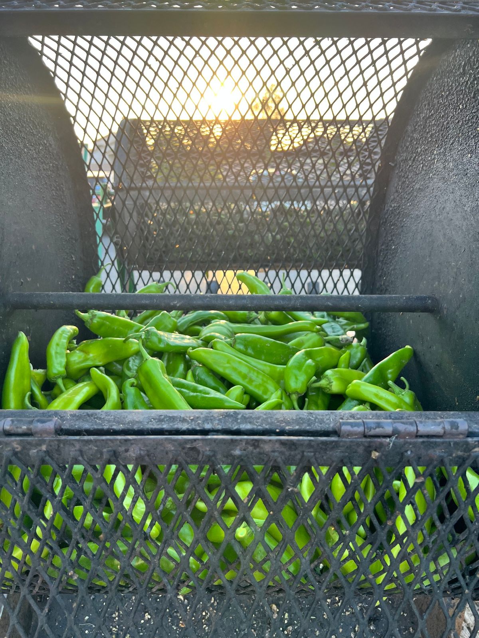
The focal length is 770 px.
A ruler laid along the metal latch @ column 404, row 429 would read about 14.0cm.
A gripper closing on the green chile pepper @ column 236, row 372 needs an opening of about 4.0cm.
